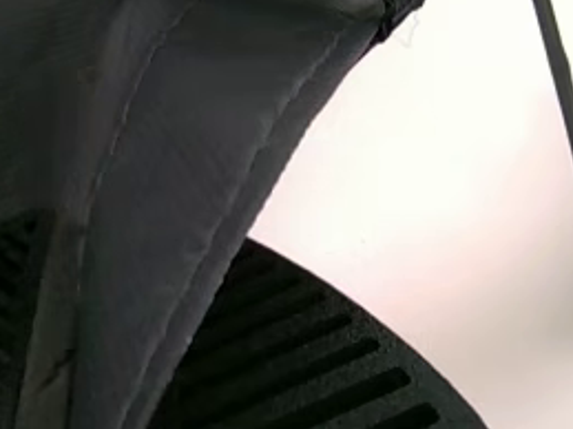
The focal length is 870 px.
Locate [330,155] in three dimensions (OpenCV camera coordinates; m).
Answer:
(0.020, -0.029, 0.426)

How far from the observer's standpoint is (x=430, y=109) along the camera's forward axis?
0.474m

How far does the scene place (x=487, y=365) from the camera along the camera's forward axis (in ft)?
1.520

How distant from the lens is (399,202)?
447mm

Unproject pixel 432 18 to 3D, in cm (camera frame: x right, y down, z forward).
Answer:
(8.0, -10.9, 48.9)

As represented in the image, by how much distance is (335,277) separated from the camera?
0.415 metres

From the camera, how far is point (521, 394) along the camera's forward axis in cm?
47.3

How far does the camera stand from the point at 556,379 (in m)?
0.492

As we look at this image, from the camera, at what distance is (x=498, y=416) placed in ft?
1.518

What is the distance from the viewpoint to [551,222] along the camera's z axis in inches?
20.31

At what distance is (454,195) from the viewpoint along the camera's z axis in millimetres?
473

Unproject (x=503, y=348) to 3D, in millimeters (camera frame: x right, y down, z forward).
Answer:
(110, 69, 473)
